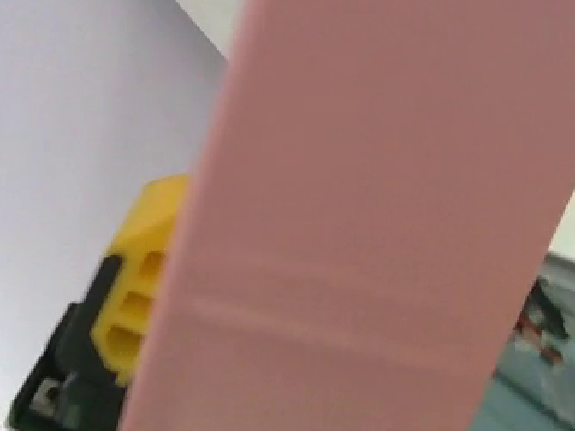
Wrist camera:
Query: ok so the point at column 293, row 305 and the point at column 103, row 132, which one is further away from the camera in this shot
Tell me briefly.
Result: The point at column 103, row 132 is farther.
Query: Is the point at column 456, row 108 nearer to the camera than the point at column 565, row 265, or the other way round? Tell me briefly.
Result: Closer: the point at column 456, row 108
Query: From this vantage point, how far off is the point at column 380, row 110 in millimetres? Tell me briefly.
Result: Depth: 79 mm.
